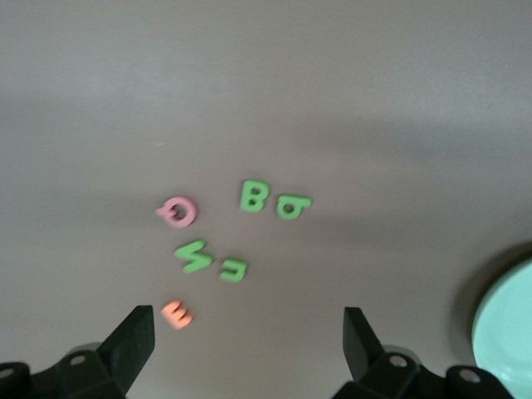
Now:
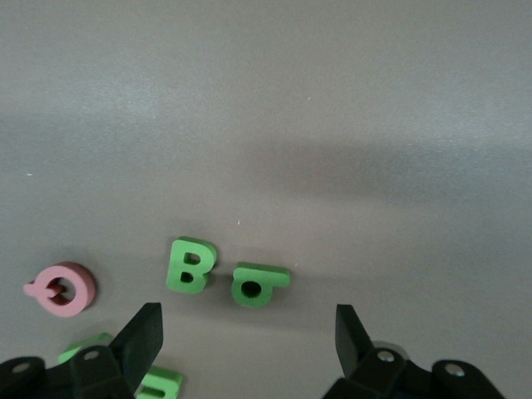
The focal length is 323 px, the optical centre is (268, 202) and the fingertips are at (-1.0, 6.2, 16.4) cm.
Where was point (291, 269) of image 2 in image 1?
[312, 196]
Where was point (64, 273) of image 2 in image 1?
[179, 201]
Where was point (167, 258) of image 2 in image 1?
[241, 192]
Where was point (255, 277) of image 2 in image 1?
[291, 201]
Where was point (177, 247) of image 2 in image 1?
[247, 185]
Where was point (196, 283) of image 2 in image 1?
[257, 205]
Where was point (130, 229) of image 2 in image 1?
[220, 174]
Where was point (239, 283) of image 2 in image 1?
[282, 205]
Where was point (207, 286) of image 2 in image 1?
[263, 207]
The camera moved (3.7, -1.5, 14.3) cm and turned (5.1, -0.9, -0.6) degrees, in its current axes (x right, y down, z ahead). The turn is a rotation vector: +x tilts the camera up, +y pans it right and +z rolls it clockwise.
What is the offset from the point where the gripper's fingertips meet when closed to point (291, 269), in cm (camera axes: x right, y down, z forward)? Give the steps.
In image 1: (312, 196)
Lens distortion: small
Without the rotation = (312, 196) rotated by (-5.1, 0.9, 0.6) degrees = (317, 225)
Parallax in y = 225 - 269 = -44 px
Pixels from centre = 225 - 202 = 23 px
Depth = (focal length * move down - pixels from centre * move ahead) / parallax = (323 * (-1.5) - 23 * 14.3) / (-44) = (-484.5 - 328.9) / (-44) = -813.4 / (-44) = 18.5 cm
Right of the camera = (x - centre x) * depth / focal length = (291 - 268) * 18.5 / 323 = 1.3 cm
Down from the camera = (y - centre y) * depth / focal length = (269 - 202) * 18.5 / 323 = 3.8 cm
Offset = (right, down, depth) - fingertips = (1.3, 3.8, 18.5) - (-1.0, 6.2, 16.4) = (2.3, -2.4, 2.1) cm
Would the fingertips close on that exact spot? no
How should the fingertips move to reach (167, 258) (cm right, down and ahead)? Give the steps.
In image 1: (241, 192)
Lens distortion: small
Without the rotation = (241, 192) rotated by (-5.1, 0.9, 0.6) degrees = (246, 221)
Parallax in x = 246 - 167 = 79 px
Pixels from centre = 246 - 268 = -22 px
Depth = (focal length * move right - pixels from centre * move ahead) / parallax = (323 * 3.7 - (-22) * 14.3) / 79 = (1195.1 - (-314.6)) / 79 = 1509.7 / 79 = 19.1 cm
Right of the camera = (x - centre x) * depth / focal length = (167 - 268) * 19.1 / 323 = -6.0 cm
Down from the camera = (y - centre y) * depth / focal length = (258 - 202) * 19.1 / 323 = 3.3 cm
Offset = (right, down, depth) - fingertips = (-6.0, 3.3, 19.1) - (-1.0, 6.2, 16.4) = (-5.0, -2.9, 2.7) cm
Would the fingertips close on that exact spot? no
